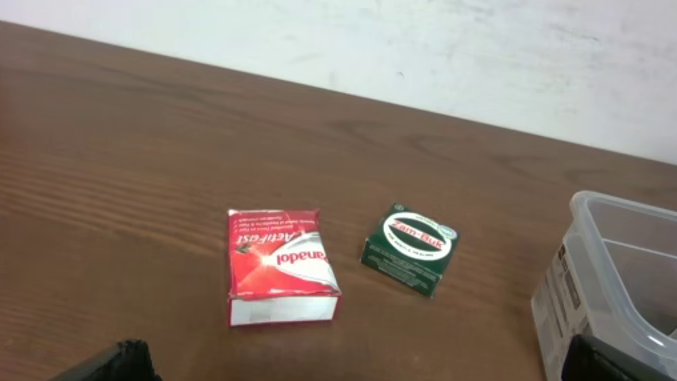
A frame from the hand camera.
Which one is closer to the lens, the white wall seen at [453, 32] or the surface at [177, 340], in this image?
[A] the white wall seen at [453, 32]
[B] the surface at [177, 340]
B
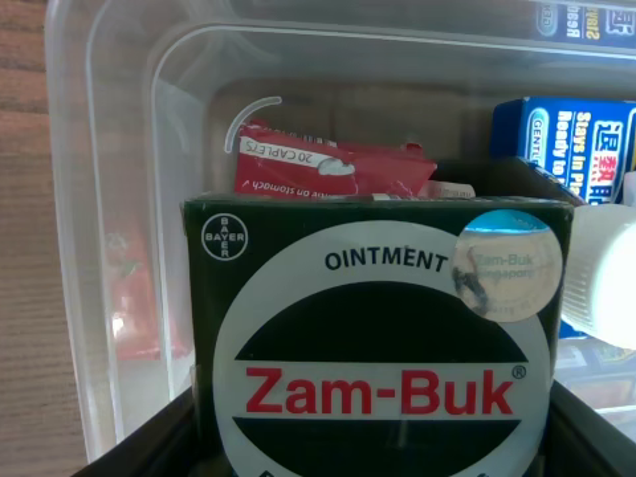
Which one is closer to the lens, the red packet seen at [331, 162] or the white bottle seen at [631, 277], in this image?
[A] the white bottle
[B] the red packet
A
